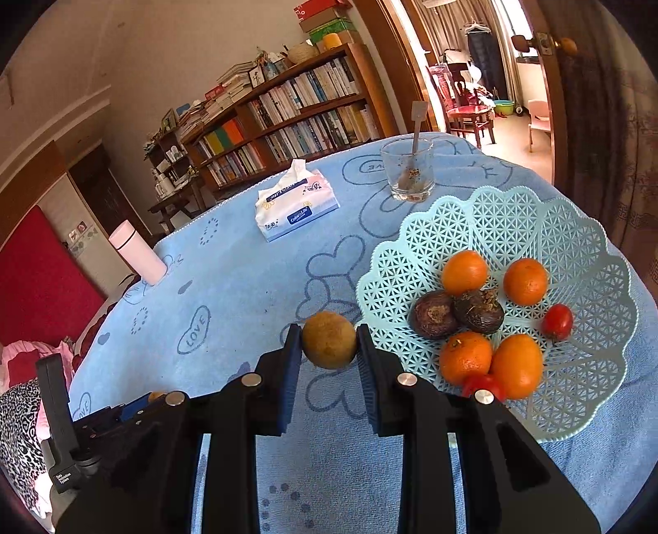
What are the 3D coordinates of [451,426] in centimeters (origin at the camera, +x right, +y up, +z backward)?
(4.0, -5.2, -6.4)

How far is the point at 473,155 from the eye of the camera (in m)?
0.34

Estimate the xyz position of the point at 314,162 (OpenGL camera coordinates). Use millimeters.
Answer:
(-30, 220, -503)

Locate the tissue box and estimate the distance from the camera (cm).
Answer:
(294, 206), 37.3 cm

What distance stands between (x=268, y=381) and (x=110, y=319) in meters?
0.55

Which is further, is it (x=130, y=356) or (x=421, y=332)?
(x=130, y=356)

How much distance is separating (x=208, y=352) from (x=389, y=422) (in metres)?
0.27

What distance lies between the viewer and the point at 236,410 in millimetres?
63

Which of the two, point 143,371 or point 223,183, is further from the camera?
point 223,183

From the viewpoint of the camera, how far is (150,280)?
48.6 centimetres

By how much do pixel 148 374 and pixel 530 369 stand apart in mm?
435

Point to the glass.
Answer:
(408,173)

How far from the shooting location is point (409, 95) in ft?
3.46

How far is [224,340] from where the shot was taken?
0.28 m

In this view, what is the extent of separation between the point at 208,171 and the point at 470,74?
286.7cm

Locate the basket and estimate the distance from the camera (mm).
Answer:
(516, 221), 186 mm

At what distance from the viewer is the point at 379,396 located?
74 millimetres

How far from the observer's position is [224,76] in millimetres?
1119

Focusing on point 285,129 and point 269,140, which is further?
point 269,140

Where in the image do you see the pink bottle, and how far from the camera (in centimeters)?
(137,254), 44.5 centimeters

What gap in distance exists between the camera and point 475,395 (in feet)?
0.22
